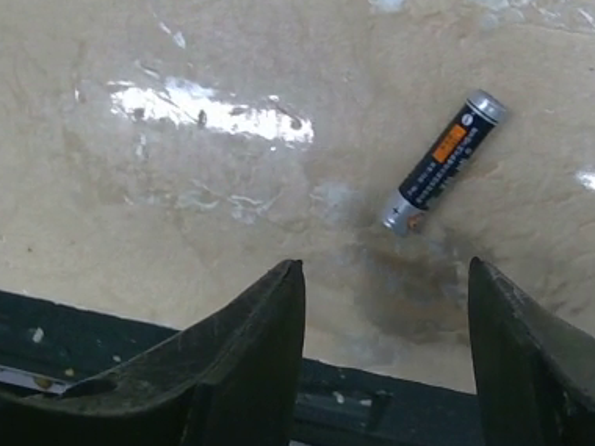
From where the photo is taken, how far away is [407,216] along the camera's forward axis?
16.3 cm

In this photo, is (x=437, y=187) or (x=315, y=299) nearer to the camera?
(x=437, y=187)

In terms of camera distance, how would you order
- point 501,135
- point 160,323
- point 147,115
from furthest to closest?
point 160,323
point 147,115
point 501,135

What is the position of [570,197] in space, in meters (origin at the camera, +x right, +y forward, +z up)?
(0.071, 0.153, 0.006)

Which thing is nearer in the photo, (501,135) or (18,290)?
(501,135)

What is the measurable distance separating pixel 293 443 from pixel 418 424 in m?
0.042

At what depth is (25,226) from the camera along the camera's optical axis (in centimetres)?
20.2

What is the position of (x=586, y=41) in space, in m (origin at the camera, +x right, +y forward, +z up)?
(0.070, 0.140, 0.044)

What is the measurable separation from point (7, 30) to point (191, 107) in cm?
5.6

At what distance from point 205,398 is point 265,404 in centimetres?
3.2

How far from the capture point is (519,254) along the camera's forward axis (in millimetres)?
161

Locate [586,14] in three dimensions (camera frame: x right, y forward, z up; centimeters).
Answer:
(6.9, 13.8, 5.0)

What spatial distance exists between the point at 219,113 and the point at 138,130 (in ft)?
0.082

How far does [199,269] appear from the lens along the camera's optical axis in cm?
19.0

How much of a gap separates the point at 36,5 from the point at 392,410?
0.503 feet

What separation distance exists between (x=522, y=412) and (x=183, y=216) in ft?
0.400

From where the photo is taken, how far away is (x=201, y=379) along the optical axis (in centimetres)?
8.1

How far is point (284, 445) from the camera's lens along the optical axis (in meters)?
0.123

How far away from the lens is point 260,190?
6.94 inches

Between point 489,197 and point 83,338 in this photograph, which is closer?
point 489,197

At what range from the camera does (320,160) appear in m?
0.169

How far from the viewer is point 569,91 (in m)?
0.144

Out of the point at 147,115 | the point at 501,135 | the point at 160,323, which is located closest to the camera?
the point at 501,135
